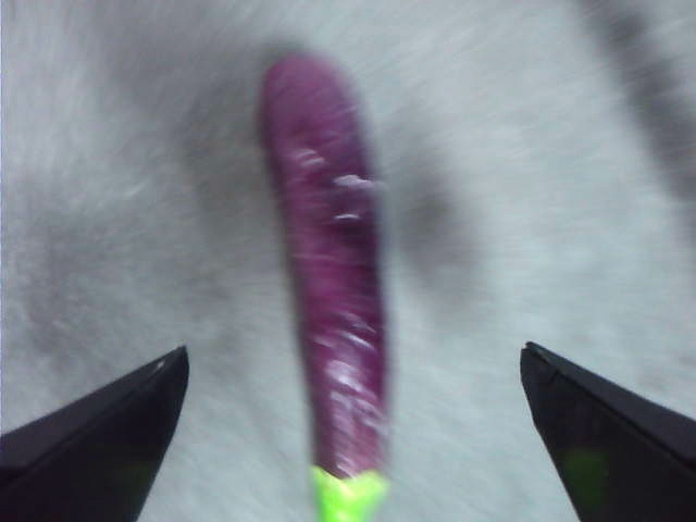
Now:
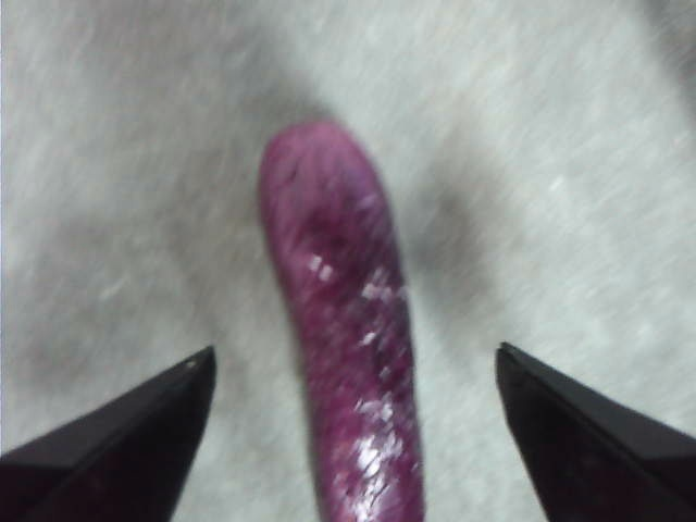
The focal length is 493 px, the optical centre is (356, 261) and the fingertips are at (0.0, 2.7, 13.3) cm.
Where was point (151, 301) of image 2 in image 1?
[166, 203]
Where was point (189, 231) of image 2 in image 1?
[200, 146]
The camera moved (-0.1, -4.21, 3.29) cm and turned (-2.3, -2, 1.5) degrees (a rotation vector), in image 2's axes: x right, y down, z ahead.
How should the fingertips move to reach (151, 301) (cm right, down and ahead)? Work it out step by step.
In image 1: (166, 203)
Lens distortion: small
Corrected for the turn = (166, 203) rotated by (2.3, 2, -1.5) degrees = (183, 188)
Disparity in y = 188 - 301 = -113 px
Pixels from centre = 188 - 261 = -73 px
Depth = (focal length * move down - pixels from centre * move ahead) / disparity = (493 * (-4.21) - (-73) * 3.29) / (-113) = (-2075.53 - (-240.17)) / (-113) = -1835.36 / (-113) = 16.2 cm
Right of the camera = (x - centre x) * depth / focal length = (151 - 356) * 16.2 / 493 = -6.7 cm
Down from the camera = (y - centre y) * depth / focal length = (301 - 261) * 16.2 / 493 = 1.3 cm
From the fingertips = (right, down, depth) - fingertips = (-6.7, 1.3, 16.2) - (0.0, 2.7, 13.3) = (-6.7, -1.4, 2.9) cm
Between the fingers? no
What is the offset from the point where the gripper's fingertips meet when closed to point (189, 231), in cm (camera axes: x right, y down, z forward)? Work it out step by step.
In image 1: (200, 146)
Lens distortion: small
Corrected for the turn = (200, 146) rotated by (2.3, 2, -1.5) degrees = (214, 130)
Disparity in y = 130 - 231 = -101 px
Pixels from centre = 130 - 261 = -131 px
Depth = (focal length * move down - pixels from centre * move ahead) / disparity = (493 * (-4.21) - (-131) * 3.29) / (-101) = (-2075.53 - (-430.99)) / (-101) = -1644.54 / (-101) = 16.3 cm
Right of the camera = (x - centre x) * depth / focal length = (189 - 356) * 16.3 / 493 = -5.5 cm
Down from the camera = (y - centre y) * depth / focal length = (231 - 261) * 16.3 / 493 = -1.0 cm
From the fingertips = (right, down, depth) - fingertips = (-5.5, -1.0, 16.3) - (0.0, 2.7, 13.3) = (-5.5, -3.7, 3.0) cm
Between the fingers? no
